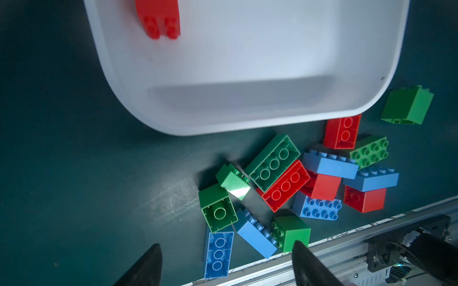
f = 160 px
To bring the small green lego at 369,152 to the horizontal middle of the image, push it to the left.
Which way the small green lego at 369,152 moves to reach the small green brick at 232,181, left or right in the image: left.
